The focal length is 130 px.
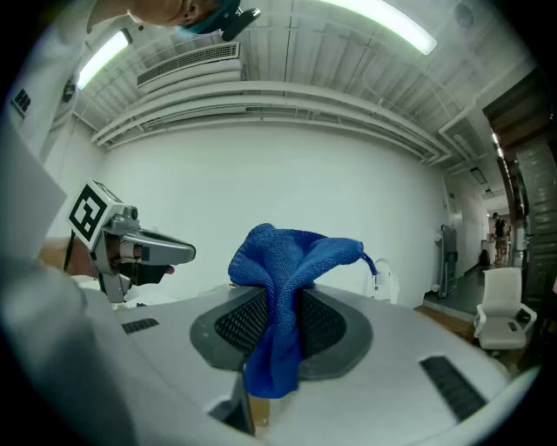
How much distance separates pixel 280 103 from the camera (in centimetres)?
111.2

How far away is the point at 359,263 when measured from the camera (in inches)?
49.21

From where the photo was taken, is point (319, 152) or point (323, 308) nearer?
point (323, 308)

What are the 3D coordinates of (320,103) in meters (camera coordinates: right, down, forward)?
(0.433, -1.269, 1.124)

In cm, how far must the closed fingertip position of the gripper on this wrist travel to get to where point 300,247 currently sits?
3.7

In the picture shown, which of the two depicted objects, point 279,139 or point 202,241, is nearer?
point 202,241

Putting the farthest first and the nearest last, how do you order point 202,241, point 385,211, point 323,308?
point 385,211 > point 202,241 > point 323,308

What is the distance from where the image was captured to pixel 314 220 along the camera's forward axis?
1.307 metres

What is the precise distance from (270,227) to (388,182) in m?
2.017

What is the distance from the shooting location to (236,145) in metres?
1.413

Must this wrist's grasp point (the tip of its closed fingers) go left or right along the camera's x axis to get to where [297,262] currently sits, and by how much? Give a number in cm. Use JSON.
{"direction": "right", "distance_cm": 2.0}

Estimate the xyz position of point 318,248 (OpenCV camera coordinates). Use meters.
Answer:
(0.031, 0.024, 0.104)

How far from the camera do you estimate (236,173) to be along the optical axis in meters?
1.356

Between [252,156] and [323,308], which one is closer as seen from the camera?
[323,308]

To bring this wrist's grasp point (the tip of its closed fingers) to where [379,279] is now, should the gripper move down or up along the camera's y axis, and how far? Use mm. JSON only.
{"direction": "down", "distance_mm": 602}

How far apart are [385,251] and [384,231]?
23.9 centimetres

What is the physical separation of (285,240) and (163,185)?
77.03 inches

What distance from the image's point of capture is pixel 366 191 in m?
1.390

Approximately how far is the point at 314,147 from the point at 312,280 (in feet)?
5.512

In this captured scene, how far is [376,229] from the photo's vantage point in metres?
1.322

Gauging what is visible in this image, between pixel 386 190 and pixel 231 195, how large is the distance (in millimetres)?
1891

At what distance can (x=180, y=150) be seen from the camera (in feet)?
4.557

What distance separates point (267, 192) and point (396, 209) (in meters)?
1.642

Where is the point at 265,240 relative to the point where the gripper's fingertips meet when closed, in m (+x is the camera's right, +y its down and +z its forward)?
(-0.006, -0.035, 0.001)

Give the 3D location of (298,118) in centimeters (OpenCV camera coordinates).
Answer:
(21.0, -125.1, 138.0)

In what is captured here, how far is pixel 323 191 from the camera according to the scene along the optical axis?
1.364 meters

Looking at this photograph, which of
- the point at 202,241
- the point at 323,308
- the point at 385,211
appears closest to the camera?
the point at 323,308
